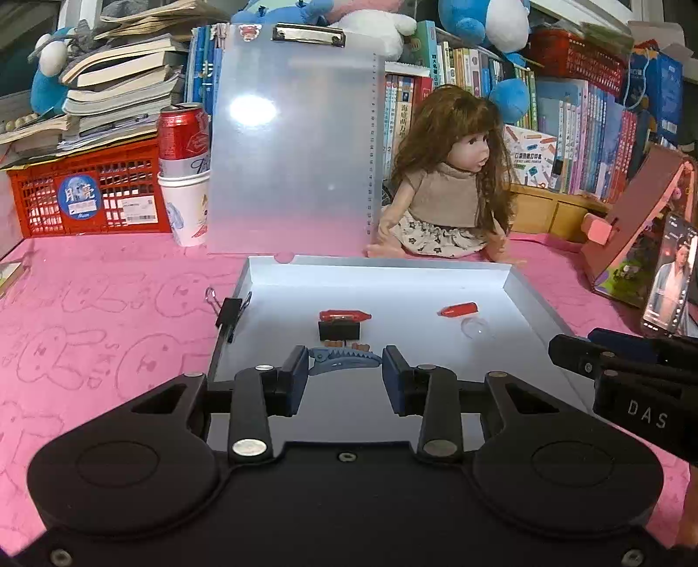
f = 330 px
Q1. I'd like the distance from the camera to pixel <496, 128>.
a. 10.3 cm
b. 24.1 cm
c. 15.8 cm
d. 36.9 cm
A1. d. 36.9 cm

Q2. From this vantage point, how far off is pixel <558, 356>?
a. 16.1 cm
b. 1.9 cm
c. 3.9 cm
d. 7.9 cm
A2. a. 16.1 cm

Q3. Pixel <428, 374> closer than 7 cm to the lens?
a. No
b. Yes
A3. a. No

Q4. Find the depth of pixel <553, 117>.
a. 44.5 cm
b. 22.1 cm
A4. a. 44.5 cm

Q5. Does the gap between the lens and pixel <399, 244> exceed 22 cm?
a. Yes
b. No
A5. a. Yes

